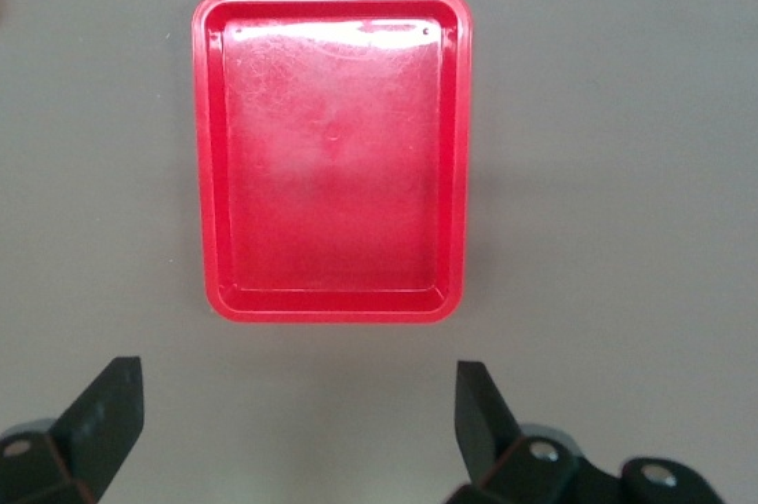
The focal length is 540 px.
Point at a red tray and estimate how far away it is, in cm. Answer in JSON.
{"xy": [334, 90], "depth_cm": 53.8}
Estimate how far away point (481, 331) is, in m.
0.582
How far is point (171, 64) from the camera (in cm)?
54.0
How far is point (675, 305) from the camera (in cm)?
57.0
